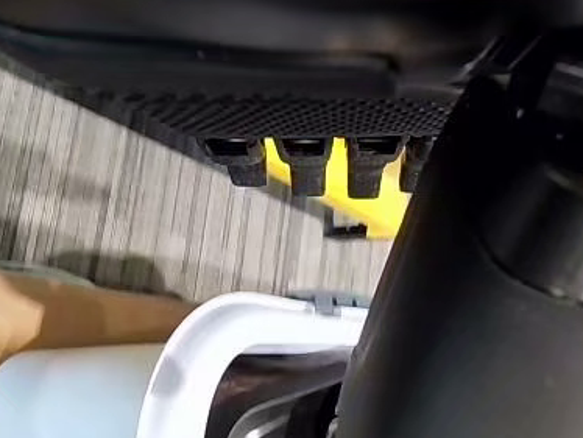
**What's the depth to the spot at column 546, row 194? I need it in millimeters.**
48 mm.

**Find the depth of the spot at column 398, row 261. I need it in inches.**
2.9 in.

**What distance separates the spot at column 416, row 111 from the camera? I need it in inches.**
2.8 in.

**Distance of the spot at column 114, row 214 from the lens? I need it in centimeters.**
70.7 cm.

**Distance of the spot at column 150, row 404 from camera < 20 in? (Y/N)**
Y.

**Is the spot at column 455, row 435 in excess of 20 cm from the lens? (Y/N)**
N.

